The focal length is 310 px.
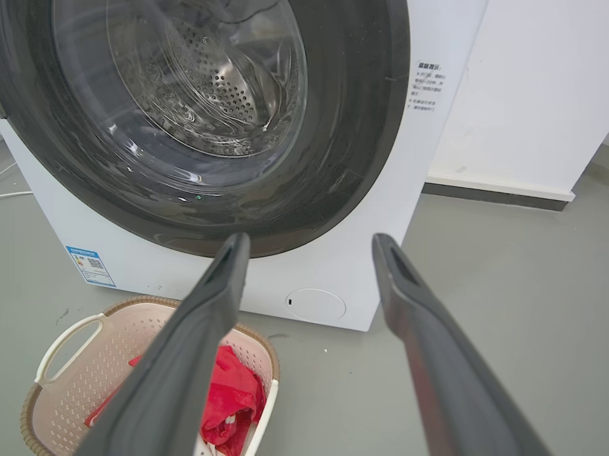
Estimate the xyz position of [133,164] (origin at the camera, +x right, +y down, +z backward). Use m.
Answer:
(-0.242, -0.090, -0.439)

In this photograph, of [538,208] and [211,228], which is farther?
[538,208]

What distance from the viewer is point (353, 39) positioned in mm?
279

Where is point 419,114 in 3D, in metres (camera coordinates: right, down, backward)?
(0.126, -0.126, -0.343)

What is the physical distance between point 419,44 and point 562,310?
2.522 feet

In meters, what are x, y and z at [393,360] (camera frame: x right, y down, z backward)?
(0.177, 0.264, -0.622)

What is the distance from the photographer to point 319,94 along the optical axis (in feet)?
1.073

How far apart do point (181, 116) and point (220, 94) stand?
6.7 cm

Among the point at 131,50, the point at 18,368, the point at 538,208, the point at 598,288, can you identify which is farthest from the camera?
the point at 538,208

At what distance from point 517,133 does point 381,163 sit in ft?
2.738

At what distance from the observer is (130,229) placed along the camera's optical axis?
488mm

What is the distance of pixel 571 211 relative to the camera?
3.435 feet

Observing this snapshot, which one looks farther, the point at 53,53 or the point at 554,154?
the point at 554,154

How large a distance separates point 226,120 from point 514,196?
3.371 ft

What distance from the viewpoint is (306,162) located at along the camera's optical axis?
1.244 ft

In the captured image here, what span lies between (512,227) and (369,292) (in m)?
0.683

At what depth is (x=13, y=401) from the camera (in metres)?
0.526

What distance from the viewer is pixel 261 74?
0.390 meters

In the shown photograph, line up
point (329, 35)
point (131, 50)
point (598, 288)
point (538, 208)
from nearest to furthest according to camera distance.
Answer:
point (329, 35) < point (131, 50) < point (598, 288) < point (538, 208)

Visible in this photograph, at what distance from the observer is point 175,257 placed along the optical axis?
0.575 m

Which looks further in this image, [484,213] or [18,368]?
[484,213]

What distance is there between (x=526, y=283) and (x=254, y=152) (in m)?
0.775

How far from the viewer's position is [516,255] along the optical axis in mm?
869
